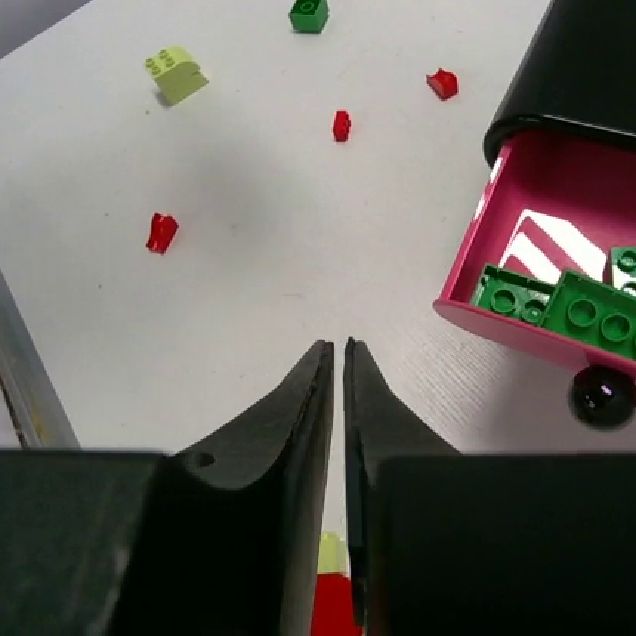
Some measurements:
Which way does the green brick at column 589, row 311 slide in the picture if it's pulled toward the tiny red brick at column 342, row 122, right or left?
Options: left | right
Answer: left
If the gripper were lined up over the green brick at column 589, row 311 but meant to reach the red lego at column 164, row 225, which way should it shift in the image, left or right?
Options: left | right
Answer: left
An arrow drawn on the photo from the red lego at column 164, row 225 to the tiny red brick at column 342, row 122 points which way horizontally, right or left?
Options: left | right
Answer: right
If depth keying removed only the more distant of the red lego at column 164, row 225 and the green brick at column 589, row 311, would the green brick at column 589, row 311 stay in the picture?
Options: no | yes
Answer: yes
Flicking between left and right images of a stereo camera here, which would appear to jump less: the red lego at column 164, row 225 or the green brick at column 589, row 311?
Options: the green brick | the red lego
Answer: the red lego
